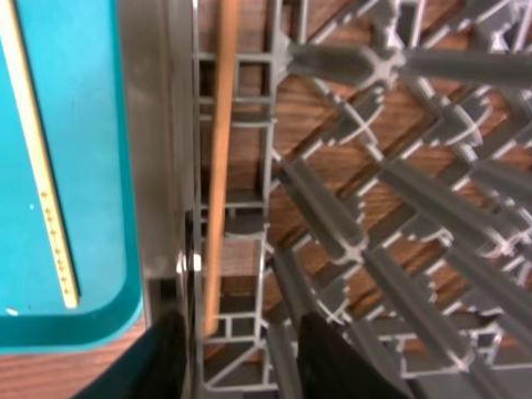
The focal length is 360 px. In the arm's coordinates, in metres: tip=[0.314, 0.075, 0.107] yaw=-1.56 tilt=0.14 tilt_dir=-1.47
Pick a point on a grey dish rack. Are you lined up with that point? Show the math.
Grey dish rack: at (389, 166)
Spot straight below the gripper: (217, 205)
Gap right in the picture ≈ 0.085 m
Gap up in the picture ≈ 0.013 m
Picture right, in the arm's axes = (cos(yaw), sin(yaw)) = (cos(-1.56), sin(-1.56)) = (0.011, -1.000)
Picture up, in the arm's axes = (-sin(yaw), cos(yaw)) = (1.000, 0.011)
Move = gap right · picture right + gap up · picture up = 0.085 · (0.011, -1.000) + 0.013 · (1.000, 0.011) = (0.014, -0.085) m
Goal = tip + move = (0.314, 0.075) + (0.014, -0.085) = (0.328, -0.010) m
Distance to move = √(0.014² + (-0.085)²) = 0.086 m
Lined up (within 0.02 m)? 0.086 ≥ 0.02, so no
